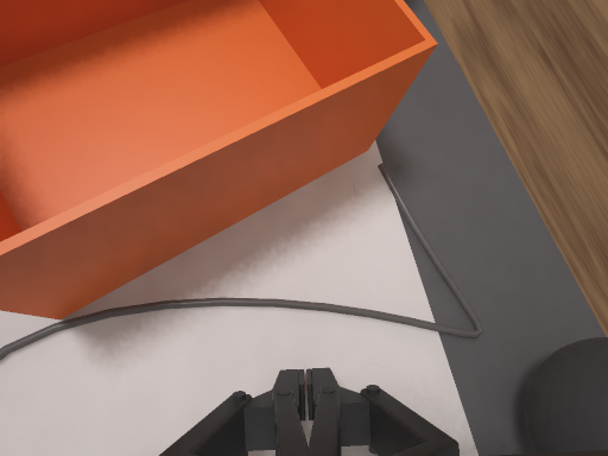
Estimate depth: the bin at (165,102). 19.1 centimeters.
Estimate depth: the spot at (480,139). 21.8 centimeters.
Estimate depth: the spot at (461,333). 18.1 centimeters.
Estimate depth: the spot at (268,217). 18.6 centimeters.
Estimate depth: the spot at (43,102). 18.2 centimeters.
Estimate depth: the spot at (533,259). 20.2 centimeters.
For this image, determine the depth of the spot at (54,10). The camera is 17.5 centimeters from the spot at (54,10).
